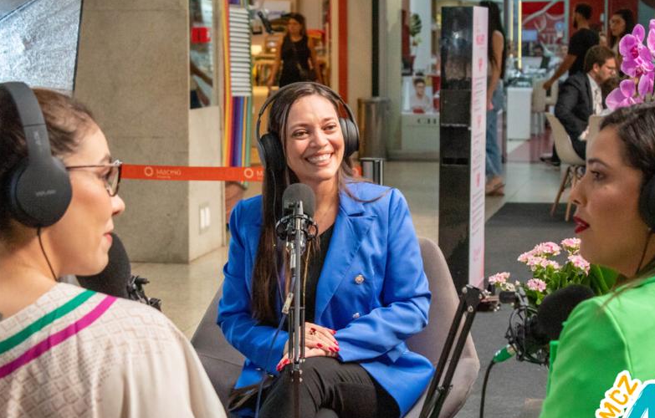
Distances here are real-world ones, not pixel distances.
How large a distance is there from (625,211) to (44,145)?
88 centimetres

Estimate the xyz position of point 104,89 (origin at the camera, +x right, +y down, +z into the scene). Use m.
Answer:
(-1.38, -0.74, 6.99)

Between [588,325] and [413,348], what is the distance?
1705 millimetres

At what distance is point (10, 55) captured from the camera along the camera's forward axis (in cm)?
447

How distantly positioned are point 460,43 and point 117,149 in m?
2.51

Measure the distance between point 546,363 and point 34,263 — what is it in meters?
1.47

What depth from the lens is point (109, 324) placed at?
134 cm

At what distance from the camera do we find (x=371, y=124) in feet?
42.9

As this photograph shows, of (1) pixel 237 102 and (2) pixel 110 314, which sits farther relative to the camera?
(1) pixel 237 102

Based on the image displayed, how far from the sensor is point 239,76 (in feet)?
25.3

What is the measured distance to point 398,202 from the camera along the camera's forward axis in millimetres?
3151

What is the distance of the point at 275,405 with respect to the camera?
2688 mm

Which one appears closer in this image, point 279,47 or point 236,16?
point 236,16

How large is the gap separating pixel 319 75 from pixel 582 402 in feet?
32.6

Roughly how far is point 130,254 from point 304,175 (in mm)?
4302

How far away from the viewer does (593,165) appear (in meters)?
1.77

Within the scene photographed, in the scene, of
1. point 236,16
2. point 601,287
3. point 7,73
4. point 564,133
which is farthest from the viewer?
point 564,133

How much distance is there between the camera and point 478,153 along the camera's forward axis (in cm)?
587

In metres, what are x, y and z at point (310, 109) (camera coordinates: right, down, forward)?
(-0.05, -0.27, 3.08)

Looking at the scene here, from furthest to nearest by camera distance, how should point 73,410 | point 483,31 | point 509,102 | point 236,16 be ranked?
point 509,102 > point 236,16 > point 483,31 > point 73,410

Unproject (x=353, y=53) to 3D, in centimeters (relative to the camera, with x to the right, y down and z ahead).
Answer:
(30, -181, 1316)

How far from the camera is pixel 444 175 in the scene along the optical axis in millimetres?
5715
